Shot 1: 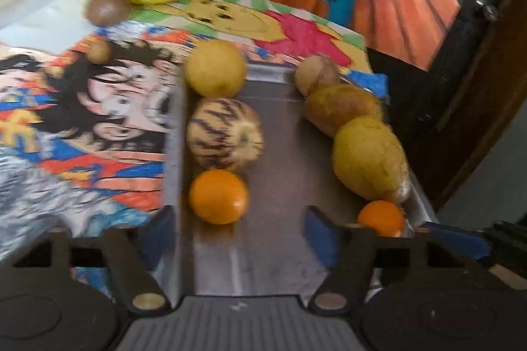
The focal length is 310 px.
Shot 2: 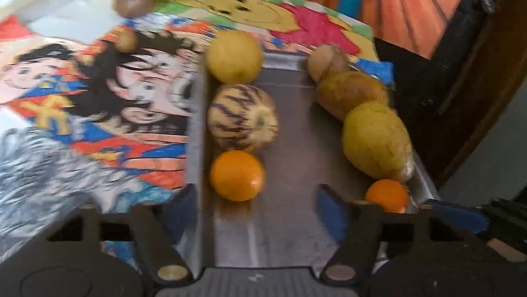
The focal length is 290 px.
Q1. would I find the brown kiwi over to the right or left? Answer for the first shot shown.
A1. left

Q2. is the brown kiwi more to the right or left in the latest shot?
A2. left

